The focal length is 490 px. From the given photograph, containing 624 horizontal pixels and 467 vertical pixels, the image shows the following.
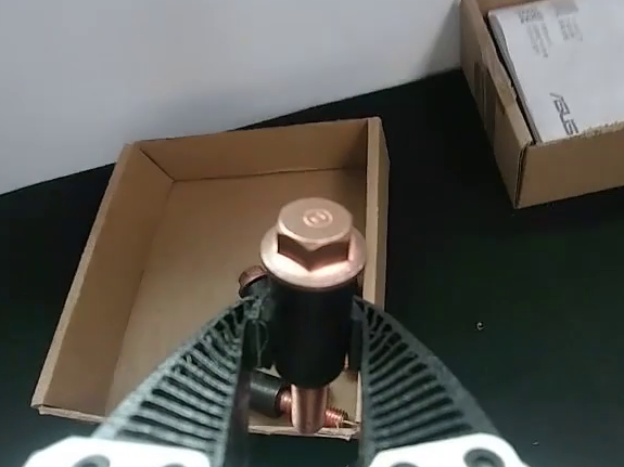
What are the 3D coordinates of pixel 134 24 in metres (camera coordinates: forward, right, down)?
(0.283, -0.102, -0.120)

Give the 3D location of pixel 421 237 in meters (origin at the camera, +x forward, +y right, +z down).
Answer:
(0.272, 0.061, 0.002)

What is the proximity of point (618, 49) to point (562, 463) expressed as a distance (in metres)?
0.203

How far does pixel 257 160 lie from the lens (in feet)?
1.056

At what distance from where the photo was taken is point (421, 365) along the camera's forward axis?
0.331 ft

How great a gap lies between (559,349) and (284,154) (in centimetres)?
18.7

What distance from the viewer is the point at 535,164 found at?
236 mm

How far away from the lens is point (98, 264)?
292mm

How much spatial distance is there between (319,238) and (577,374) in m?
0.173

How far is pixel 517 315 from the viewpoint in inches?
9.30

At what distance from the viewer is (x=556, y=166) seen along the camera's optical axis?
0.778ft

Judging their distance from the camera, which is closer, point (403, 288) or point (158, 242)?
point (403, 288)

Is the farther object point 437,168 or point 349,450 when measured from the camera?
point 437,168

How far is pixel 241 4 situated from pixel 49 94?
0.457 feet

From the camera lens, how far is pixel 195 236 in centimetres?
32.4

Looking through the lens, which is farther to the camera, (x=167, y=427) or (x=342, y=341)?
(x=342, y=341)

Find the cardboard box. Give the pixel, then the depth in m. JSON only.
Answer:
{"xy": [94, 301], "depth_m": 0.287}

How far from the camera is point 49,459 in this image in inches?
2.99
